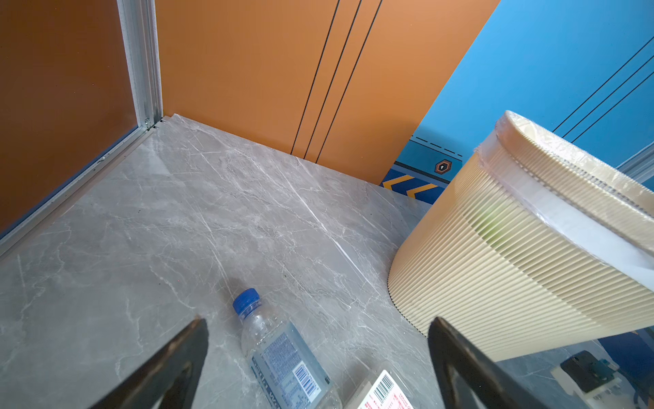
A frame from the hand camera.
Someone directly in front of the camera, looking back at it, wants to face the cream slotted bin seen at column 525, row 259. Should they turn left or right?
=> Left.
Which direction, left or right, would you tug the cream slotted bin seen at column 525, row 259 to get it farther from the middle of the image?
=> Right.
